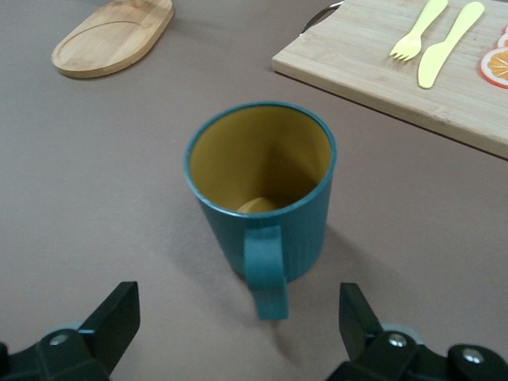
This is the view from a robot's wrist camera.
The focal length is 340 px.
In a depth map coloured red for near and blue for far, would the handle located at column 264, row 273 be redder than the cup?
yes
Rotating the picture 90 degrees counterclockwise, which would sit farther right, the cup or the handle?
the handle
